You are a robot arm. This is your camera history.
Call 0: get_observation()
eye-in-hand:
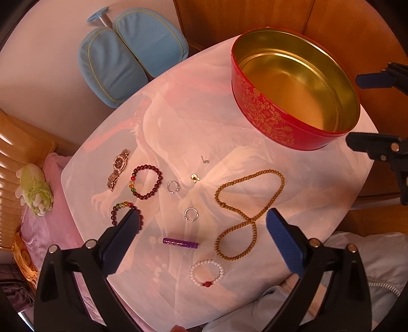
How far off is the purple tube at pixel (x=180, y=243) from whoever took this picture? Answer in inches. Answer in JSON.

{"answer_in": 9.2}

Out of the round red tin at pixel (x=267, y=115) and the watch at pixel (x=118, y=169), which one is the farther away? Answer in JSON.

{"answer": "watch"}

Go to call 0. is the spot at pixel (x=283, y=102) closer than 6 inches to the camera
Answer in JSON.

{"answer": false}

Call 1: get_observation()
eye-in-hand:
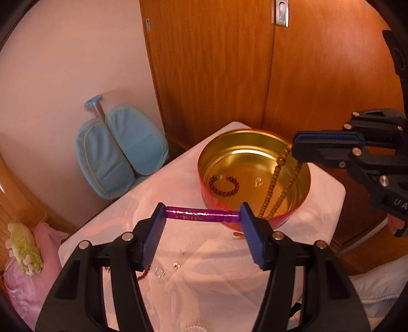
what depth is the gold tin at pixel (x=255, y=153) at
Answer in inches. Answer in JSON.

{"answer_in": 17.9}

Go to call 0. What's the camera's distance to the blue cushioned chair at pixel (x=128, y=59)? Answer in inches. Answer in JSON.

{"answer_in": 17.8}

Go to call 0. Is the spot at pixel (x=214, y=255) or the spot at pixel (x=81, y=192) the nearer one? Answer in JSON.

{"answer": "spot at pixel (x=214, y=255)"}

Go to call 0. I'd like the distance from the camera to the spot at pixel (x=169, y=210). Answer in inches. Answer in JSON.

{"answer_in": 9.9}

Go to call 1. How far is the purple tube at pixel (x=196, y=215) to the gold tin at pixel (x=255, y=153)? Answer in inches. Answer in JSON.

{"answer_in": 15.1}

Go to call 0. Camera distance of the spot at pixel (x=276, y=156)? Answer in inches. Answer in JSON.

{"answer_in": 9.7}

